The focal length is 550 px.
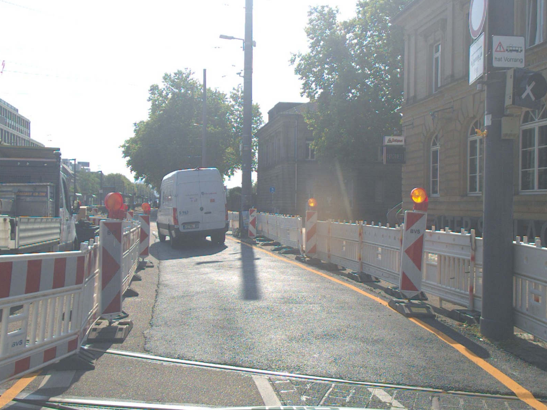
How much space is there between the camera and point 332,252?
13306mm

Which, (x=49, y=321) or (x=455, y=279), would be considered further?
(x=455, y=279)

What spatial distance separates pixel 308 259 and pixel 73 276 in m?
9.31

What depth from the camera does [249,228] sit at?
2112 centimetres

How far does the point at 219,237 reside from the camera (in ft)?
64.7

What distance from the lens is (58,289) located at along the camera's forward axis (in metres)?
4.69

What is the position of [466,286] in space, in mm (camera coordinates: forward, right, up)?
(7507, 2609, -1045)

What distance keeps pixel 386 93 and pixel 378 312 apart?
135 feet

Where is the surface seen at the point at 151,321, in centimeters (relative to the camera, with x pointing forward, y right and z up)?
(722, -160, -145)

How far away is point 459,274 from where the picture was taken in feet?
25.0

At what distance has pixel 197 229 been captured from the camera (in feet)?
61.4

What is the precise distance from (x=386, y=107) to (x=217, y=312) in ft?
123

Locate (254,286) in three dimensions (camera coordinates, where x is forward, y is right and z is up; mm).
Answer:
(9378, -324, -1320)

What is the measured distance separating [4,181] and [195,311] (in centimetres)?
520

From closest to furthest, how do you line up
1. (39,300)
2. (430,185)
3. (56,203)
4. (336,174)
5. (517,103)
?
(39,300) < (56,203) < (517,103) < (430,185) < (336,174)

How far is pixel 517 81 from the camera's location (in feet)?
58.5

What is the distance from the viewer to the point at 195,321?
22.5 ft

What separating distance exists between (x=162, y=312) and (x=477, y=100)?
15972 millimetres

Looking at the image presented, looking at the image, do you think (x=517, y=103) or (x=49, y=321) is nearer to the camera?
(x=49, y=321)

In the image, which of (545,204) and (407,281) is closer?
(407,281)

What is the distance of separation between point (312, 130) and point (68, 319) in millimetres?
50301

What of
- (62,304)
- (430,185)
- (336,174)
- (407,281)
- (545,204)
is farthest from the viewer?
(336,174)

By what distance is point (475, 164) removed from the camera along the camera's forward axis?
2127cm
